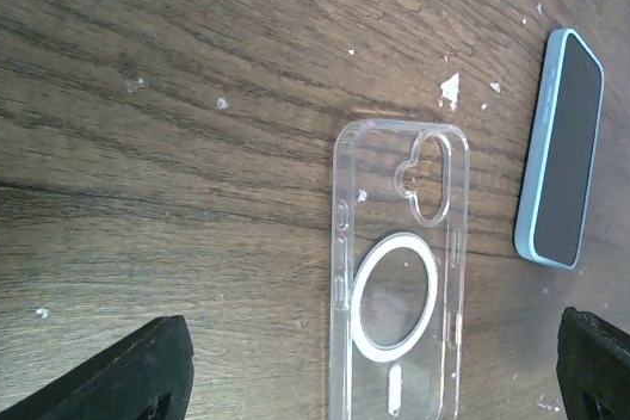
Query: With fingertips that can travel 20 inches in a straight line, would the gripper manage to reach the phone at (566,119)? Answer yes or no.
Result: Yes
Query: Relative to the light blue case at (555,47), is the gripper on the right or the left in this photo?
Result: Left
Query: Should the gripper go up or down in the frame to retreat from the light blue case at (555,47)?
Result: Down
Query: Quick check: if the gripper pushes 20 inches straight ahead, do the fingertips go beyond the light blue case at (555,47)? Answer yes or no.
Result: Yes
